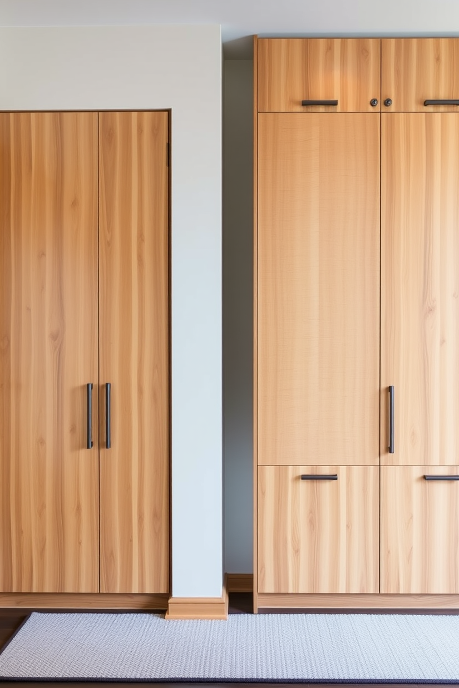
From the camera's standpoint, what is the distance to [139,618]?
2972 millimetres

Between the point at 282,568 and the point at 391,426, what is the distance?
83 cm

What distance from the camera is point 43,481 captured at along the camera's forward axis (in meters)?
3.05

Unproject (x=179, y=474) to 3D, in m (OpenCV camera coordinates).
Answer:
(-0.23, 0.60, 3.00)

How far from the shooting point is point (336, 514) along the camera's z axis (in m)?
3.01

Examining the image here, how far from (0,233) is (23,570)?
157 cm

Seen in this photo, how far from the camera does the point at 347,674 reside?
2418mm

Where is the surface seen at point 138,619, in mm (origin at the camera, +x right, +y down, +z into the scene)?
(-415, 1252, 2965)

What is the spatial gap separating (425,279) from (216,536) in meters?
1.52

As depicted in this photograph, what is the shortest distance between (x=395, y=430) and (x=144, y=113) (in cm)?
185

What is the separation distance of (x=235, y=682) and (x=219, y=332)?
56.7 inches

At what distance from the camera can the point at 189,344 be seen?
9.87ft

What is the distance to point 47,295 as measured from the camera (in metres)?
3.05

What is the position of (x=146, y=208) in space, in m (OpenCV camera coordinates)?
(-0.38, -0.62, 3.02)

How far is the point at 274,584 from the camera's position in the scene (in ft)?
9.86

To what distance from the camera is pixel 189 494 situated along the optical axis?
118 inches

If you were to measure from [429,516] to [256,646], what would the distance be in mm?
983

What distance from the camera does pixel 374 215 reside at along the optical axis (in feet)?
9.87
